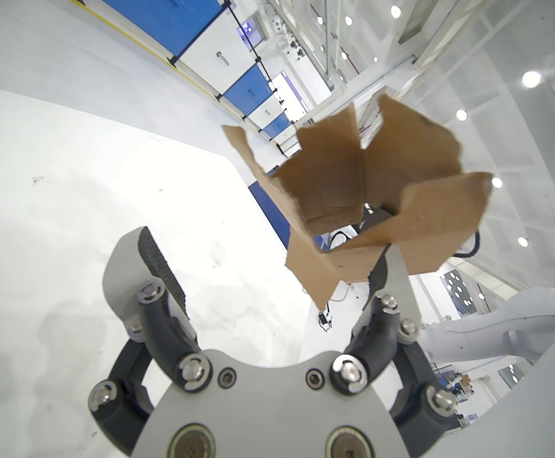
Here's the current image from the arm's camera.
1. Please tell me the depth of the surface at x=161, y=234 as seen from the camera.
321 millimeters
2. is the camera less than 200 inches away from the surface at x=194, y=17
yes
